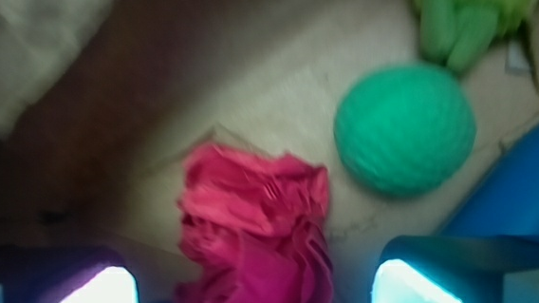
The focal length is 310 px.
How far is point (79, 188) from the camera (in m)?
0.132
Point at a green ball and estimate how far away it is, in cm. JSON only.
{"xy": [403, 125], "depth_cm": 8.2}
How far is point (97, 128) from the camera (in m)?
0.123
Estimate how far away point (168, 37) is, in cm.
11.8
